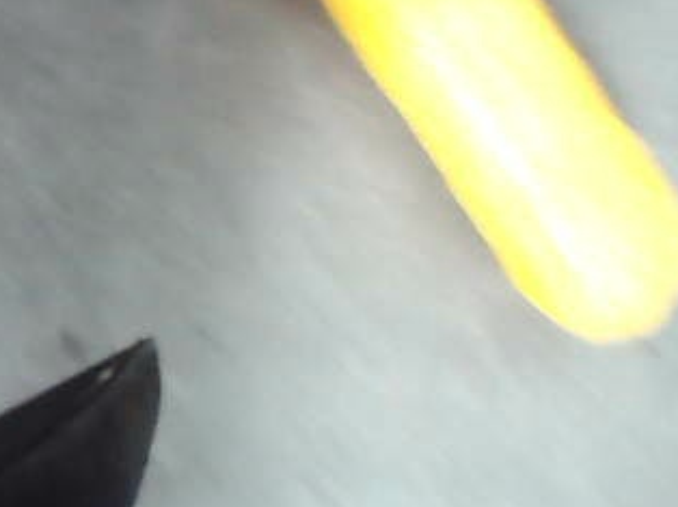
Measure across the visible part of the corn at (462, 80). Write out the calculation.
Physical size ≈ 4.1 cm
Endpoints: (405, 120), (553, 19)
Apparent size = √((553 − 405)² + (120 − 19)²) = 179 px
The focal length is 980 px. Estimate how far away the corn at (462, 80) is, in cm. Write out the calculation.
Distance from the camera = focal length × physical size / apparent size = 980 × 4.1 / 179 = 22.4 cm
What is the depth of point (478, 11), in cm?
20.9
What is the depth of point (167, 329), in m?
0.223
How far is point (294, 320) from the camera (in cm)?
23.5
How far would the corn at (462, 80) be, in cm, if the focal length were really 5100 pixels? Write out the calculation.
Distance from the camera = focal length × physical size / apparent size = 5100 × 4.1 / 179 = 116.8 cm
